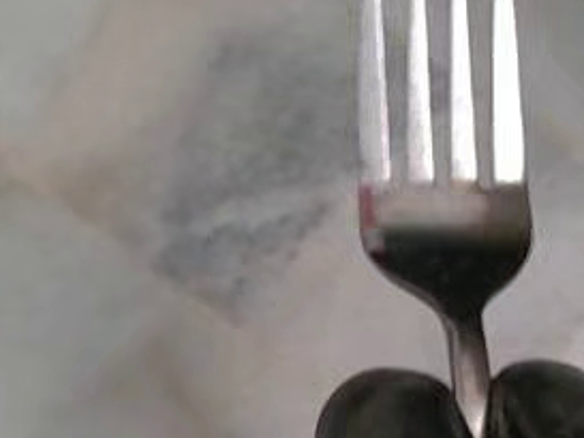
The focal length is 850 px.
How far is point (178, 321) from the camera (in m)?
0.638
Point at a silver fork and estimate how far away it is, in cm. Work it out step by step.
Position in the image: (448, 238)
Endpoints: (359, 194), (526, 190)
Span in the image = √((526 - 359)² + (194 - 190)²) = 167 px
Real span ≈ 2.2 cm
Distance from the camera = focal length × real span / span in the image = 850 × 2.2 / 167 = 11.2 cm
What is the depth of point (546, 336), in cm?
63.0
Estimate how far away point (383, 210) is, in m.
0.109
